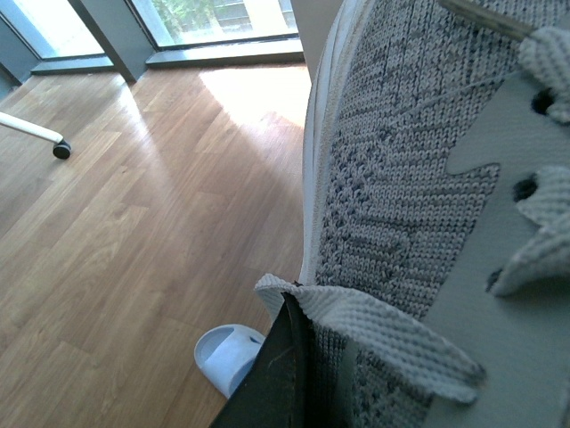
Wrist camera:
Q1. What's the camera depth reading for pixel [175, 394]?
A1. I'd say 58.2 centimetres.

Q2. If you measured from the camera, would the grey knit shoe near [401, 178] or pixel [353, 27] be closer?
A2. The grey knit shoe near [401, 178] is in front.

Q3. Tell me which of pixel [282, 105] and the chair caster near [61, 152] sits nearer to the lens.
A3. Pixel [282, 105] is closest.

